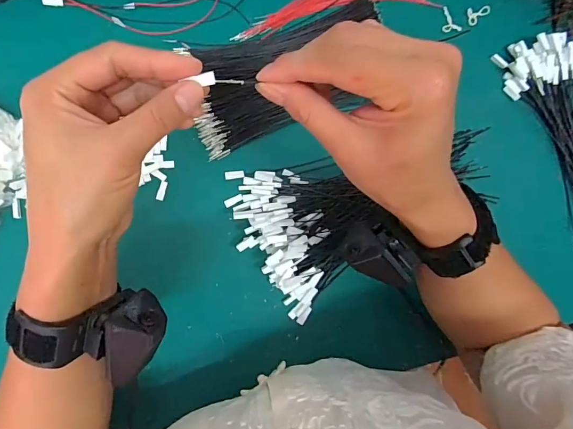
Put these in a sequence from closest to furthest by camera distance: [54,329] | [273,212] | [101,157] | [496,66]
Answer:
[101,157] < [54,329] < [273,212] < [496,66]

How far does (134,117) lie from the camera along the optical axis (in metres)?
0.184

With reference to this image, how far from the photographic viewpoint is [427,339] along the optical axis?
36.6 cm

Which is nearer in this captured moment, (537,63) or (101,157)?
(101,157)

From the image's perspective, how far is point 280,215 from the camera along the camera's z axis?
362 mm

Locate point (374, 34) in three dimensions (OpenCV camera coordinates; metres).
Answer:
(0.041, -0.085, 0.184)

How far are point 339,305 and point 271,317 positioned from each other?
0.069 m

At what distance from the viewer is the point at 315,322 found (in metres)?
0.388

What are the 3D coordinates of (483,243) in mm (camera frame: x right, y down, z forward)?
(128, 19, 266)

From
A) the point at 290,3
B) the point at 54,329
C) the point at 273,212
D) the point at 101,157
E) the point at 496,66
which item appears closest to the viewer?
the point at 101,157

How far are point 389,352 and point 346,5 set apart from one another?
0.365 m

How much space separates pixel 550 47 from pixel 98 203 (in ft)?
1.592

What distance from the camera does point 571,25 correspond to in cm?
46.7

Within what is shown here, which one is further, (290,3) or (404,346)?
(290,3)

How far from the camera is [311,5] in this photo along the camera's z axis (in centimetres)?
42.1

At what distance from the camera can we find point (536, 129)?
18.23 inches

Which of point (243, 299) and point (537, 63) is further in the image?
point (537, 63)

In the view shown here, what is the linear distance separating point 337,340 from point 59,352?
25.5 cm

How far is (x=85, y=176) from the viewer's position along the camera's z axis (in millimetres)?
176

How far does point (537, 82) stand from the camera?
0.444m

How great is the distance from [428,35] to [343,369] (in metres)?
0.371

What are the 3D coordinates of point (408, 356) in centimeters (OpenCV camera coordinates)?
(11.1, 13.3, 37.3)

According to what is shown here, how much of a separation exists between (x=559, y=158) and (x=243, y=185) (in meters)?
0.354
